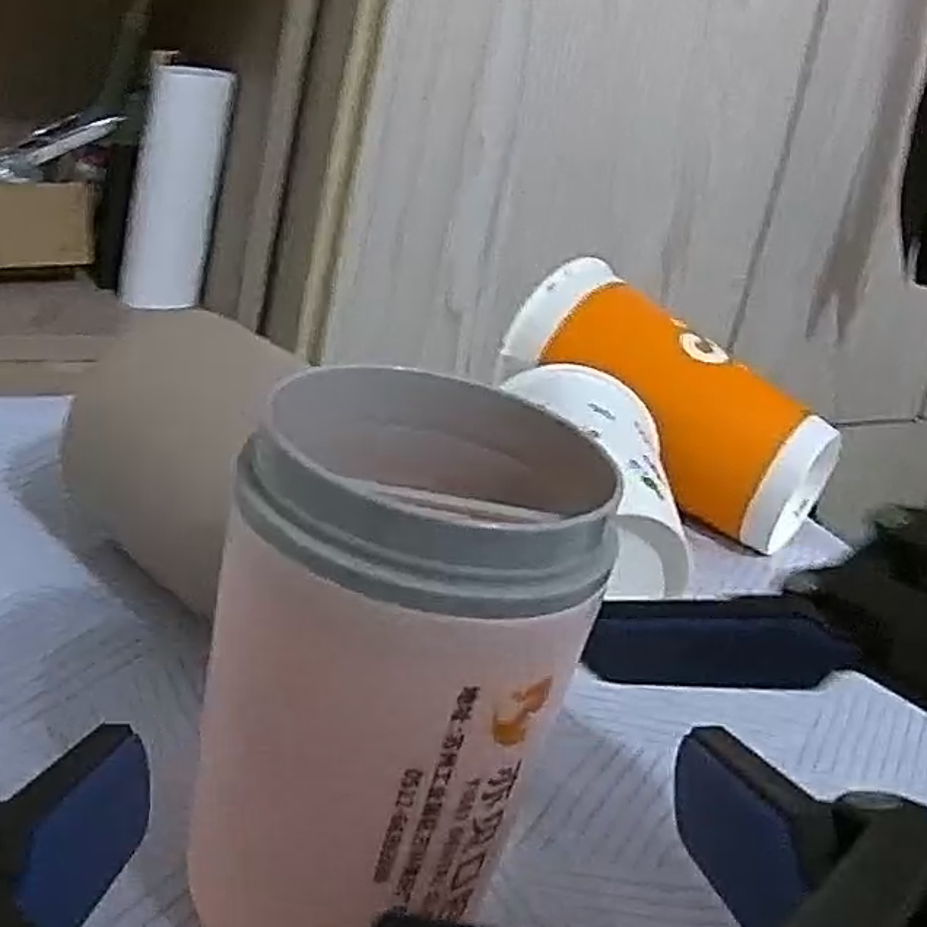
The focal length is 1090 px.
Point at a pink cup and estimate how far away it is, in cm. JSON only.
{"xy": [424, 533], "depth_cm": 14.7}
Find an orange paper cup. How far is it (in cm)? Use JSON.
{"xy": [748, 454], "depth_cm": 41.2}
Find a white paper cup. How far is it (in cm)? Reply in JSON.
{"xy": [666, 567], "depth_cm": 33.5}
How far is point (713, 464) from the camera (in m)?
0.418
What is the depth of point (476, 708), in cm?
15.8
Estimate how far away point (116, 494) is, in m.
0.298
